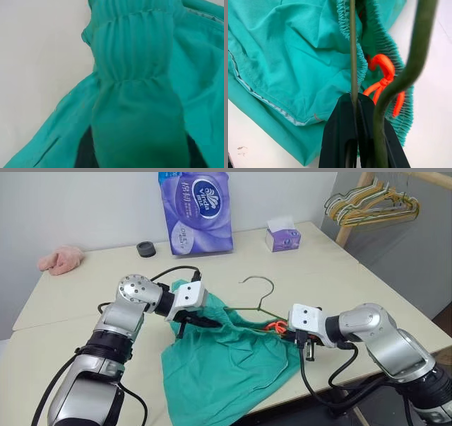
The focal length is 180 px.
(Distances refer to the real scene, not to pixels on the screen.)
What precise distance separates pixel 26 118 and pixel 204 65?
21.3 centimetres

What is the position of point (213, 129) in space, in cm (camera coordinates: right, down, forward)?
(7.9, 3.6, 13.8)

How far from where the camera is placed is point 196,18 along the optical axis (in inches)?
7.18

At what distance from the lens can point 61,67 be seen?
0.804ft

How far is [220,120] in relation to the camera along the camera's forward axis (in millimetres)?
140

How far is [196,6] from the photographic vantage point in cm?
18.7

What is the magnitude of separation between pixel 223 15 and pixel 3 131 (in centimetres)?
28.8

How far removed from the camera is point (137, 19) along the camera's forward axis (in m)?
0.066

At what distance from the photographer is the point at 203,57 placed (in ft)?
0.536

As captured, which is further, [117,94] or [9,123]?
[9,123]

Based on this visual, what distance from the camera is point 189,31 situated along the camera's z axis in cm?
18.1

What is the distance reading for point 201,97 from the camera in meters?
0.146

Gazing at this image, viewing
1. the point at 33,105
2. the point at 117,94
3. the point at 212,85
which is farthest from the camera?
the point at 33,105

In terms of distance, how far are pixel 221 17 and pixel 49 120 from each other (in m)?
0.197

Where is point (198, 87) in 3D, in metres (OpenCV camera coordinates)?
(0.074, 0.002, 0.153)

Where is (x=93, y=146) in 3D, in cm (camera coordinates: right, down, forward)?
(-0.7, 2.3, 6.6)

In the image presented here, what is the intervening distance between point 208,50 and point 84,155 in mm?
151

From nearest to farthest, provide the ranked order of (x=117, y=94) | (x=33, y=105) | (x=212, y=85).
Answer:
(x=117, y=94)
(x=212, y=85)
(x=33, y=105)

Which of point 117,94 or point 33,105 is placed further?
point 33,105

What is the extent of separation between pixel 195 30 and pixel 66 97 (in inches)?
5.72

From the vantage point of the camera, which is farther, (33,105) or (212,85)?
(33,105)

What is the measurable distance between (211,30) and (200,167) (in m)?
0.156

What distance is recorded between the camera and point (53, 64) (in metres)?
0.252
